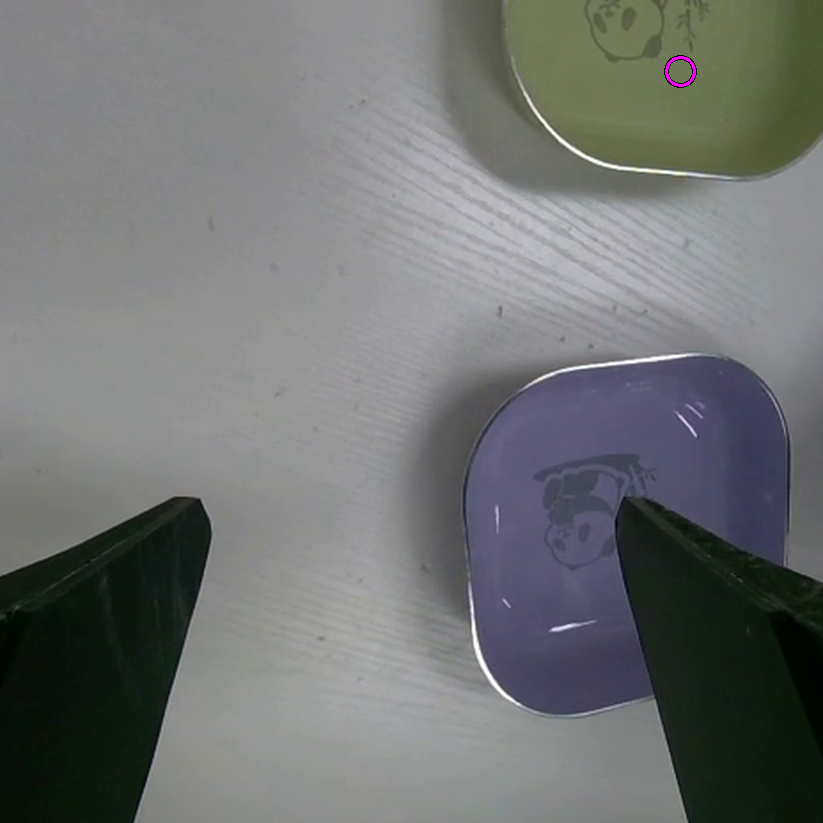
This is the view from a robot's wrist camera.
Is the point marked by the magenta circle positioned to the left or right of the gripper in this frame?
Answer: Right
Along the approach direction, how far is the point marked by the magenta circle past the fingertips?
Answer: ~8 inches
